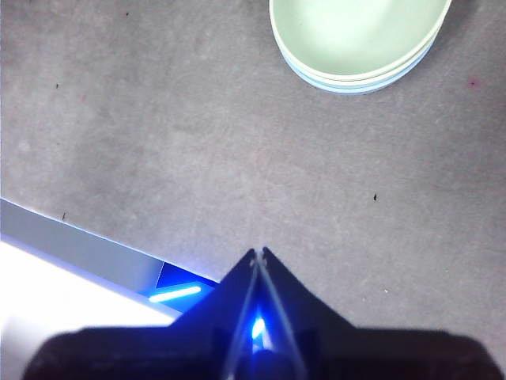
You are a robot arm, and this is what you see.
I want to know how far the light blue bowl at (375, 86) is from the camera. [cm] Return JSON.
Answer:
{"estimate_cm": 29.3}
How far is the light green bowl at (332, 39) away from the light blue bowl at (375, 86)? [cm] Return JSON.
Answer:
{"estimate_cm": 8.8}
